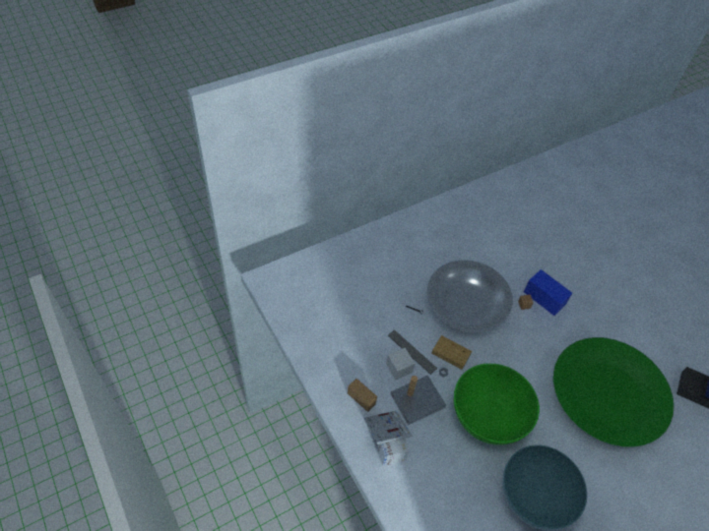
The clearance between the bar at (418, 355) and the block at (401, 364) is 11 millimeters.
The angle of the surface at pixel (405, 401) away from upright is 89°.
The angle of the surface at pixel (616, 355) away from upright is 66°.
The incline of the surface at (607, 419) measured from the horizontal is 2°.
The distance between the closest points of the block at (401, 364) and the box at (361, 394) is 62 millimeters.
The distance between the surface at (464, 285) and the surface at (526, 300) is 130 millimeters.
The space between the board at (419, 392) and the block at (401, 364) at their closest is 20 millimeters.
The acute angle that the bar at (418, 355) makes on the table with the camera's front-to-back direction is 48°.
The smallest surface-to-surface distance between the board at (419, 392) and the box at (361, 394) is 34 millimeters.
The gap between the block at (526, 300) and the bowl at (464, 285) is 31 millimeters.
